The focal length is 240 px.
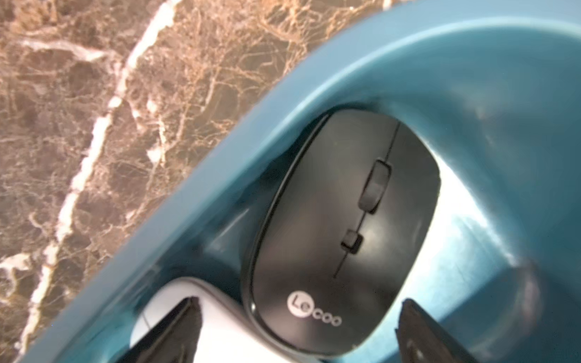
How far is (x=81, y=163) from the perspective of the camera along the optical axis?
107 millimetres

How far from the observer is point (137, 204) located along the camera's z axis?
0.11m

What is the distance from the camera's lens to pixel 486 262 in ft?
0.35

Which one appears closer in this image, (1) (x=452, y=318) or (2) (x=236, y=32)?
(2) (x=236, y=32)

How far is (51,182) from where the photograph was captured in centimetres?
11.0

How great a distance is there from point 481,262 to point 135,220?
0.16 metres

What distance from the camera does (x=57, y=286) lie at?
0.12 metres

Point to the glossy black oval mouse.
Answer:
(343, 229)

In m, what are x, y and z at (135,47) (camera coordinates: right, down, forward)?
(-0.061, -0.050, 0.094)

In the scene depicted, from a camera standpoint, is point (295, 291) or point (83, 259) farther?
point (83, 259)

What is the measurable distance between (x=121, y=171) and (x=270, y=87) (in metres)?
0.07

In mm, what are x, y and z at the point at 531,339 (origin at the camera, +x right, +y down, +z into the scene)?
(107, 65, 103)

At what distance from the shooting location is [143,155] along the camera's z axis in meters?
0.10

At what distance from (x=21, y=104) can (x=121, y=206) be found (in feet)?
0.18

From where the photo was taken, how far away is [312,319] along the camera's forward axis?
8.5 centimetres

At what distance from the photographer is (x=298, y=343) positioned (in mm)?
86

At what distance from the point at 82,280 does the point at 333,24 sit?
16.1cm

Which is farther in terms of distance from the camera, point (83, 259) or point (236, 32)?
point (83, 259)
